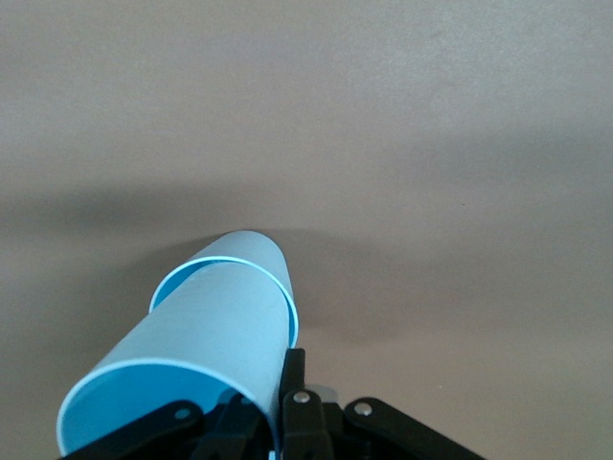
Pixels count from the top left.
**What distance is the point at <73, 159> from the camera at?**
Approximately 238 millimetres.

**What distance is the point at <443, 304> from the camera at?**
Approximately 274 millimetres.

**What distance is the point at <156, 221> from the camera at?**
Approximately 250 millimetres.

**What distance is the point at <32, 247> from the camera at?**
Approximately 254 millimetres.

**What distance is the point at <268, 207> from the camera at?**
Approximately 249 millimetres.

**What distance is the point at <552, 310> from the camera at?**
Approximately 276 millimetres.

